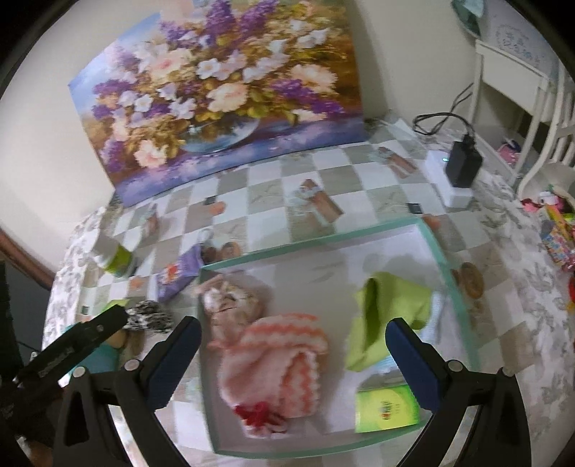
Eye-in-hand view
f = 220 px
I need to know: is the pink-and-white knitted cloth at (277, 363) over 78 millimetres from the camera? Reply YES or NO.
YES
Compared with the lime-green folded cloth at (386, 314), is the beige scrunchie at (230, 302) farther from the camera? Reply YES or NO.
YES
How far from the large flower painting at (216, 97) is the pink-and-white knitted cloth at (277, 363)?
41.9 centimetres
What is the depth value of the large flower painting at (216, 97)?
30.9 centimetres
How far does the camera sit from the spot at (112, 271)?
29.6 centimetres
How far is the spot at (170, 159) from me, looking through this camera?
38.3 centimetres
